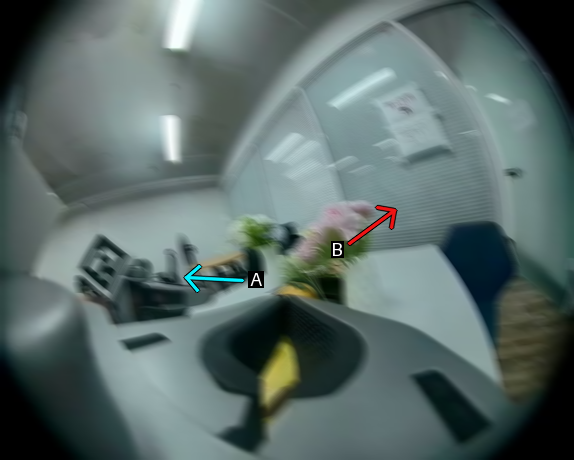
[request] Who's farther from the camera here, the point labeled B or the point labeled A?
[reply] The farther one is the point labeled A.
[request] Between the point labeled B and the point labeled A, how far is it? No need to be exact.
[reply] approx 4.2 m
